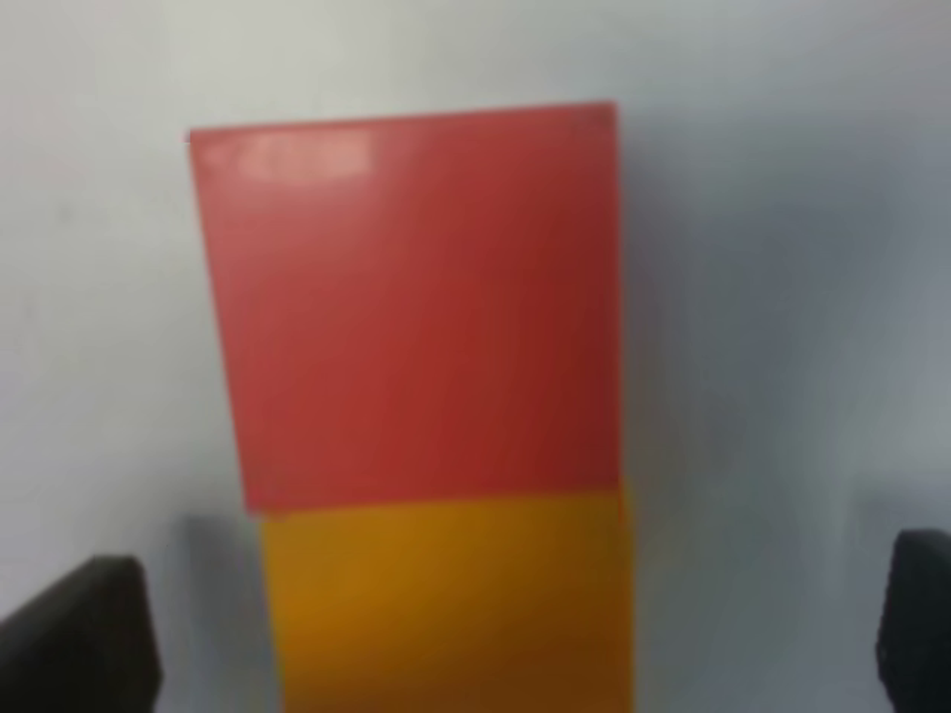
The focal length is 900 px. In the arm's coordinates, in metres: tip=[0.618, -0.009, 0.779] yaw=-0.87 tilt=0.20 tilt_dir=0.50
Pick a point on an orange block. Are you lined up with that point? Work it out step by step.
Orange block: pixel (446, 609)
Where the gripper would land: (497, 582)
Gap right in the image ~ -0.007 m
Gap up in the image ~ 0.002 m
Image right, in the arm's axes = (cos(yaw), sin(yaw)) = (cos(-0.87), sin(-0.87)) = (0.645, -0.764)
Image up, in the arm's axes = (-sin(yaw), cos(yaw)) = (0.764, 0.645)
Move = gap right * image right + gap up * image up = -0.007 * (0.645, -0.764) + 0.002 * (0.764, 0.645) = (-0.003, 0.007) m
Target = tip + move = (0.618, -0.009) + (-0.003, 0.007) = (0.615, -0.002) m
Distance to move = sqrt((-0.003)**2 + 0.007**2) = 0.008 m
Lined up (within 0.02 m)? 0.008 < 0.02, so yes
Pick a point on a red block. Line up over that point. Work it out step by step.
Red block: pixel (416, 312)
Where the gripper would land: (497, 582)
Gap right in the image ~ -0.010 m
Gap up in the image ~ 0.039 m
Image right, in the arm's axes = (cos(yaw), sin(yaw)) = (cos(-0.87), sin(-0.87)) = (0.645, -0.764)
Image up, in the arm's axes = (-sin(yaw), cos(yaw)) = (0.764, 0.645)
Move = gap right * image right + gap up * image up = -0.010 * (0.645, -0.764) + 0.039 * (0.764, 0.645) = (0.023, 0.033) m
Target = tip + move = (0.618, -0.009) + (0.023, 0.033) = (0.641, 0.024) m
Distance to move = sqrt(0.023**2 + 0.033**2) = 0.040 m
Already lined up (within 0.02 m)? 0.040 >= 0.02, so no
